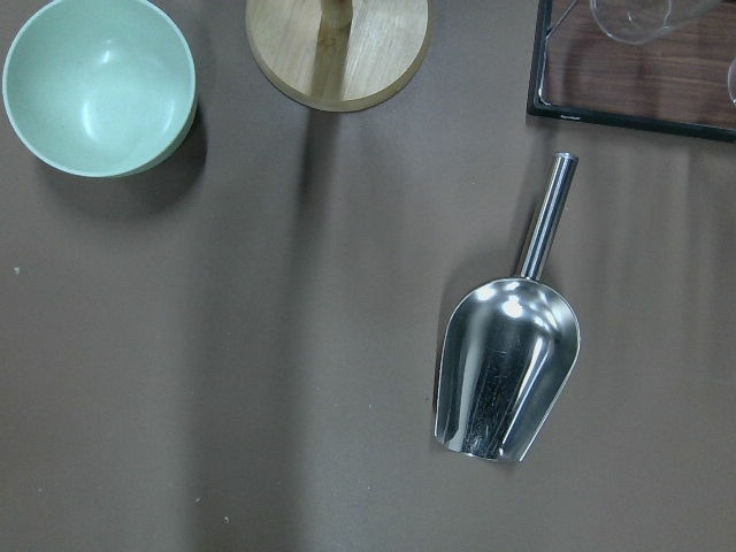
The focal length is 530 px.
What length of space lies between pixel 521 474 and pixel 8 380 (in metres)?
0.411

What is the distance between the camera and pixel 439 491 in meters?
0.420

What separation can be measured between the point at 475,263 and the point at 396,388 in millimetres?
118

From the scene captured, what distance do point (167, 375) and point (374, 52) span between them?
0.998ft

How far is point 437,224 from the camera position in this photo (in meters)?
0.430

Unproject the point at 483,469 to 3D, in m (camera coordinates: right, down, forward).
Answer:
(0.090, 0.155, 0.421)

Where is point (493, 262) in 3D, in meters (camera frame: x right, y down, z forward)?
(0.100, -0.009, 0.429)

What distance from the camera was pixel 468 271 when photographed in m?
0.429

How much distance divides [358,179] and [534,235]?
14.4 cm

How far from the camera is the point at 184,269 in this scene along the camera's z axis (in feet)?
1.388

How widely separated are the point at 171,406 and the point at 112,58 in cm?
27.8

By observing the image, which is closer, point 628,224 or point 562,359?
point 562,359

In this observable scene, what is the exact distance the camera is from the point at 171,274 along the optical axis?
42.3cm

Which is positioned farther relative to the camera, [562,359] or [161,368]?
[161,368]

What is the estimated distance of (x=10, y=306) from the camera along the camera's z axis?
0.418m

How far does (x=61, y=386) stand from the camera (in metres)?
0.416

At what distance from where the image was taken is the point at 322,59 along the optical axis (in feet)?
1.387

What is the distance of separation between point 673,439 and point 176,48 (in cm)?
48.8

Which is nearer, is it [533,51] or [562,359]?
[562,359]

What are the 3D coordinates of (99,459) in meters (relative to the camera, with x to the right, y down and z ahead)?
(-0.211, 0.145, 0.415)

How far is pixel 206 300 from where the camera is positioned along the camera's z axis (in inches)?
16.63
